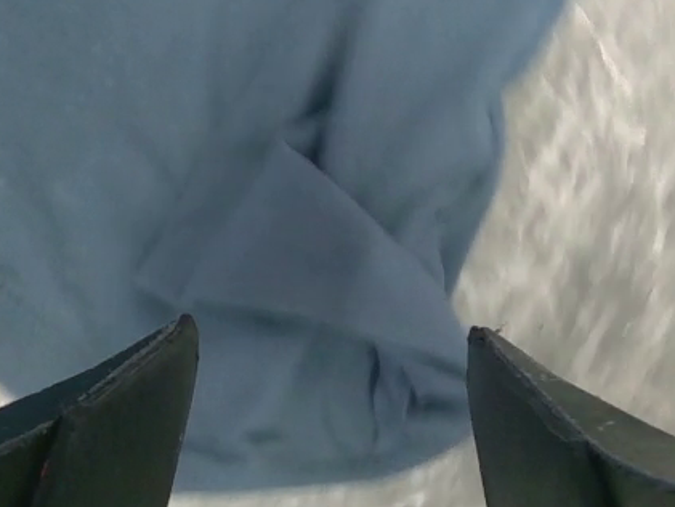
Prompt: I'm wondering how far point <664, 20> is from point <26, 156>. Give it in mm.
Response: 268mm

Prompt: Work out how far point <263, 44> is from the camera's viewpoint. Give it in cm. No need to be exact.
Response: 24cm

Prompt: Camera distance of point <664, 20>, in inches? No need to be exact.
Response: 11in

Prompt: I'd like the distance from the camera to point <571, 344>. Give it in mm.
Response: 285mm

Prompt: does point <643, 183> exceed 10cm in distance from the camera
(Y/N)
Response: Y

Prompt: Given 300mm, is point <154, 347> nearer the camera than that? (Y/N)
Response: Y

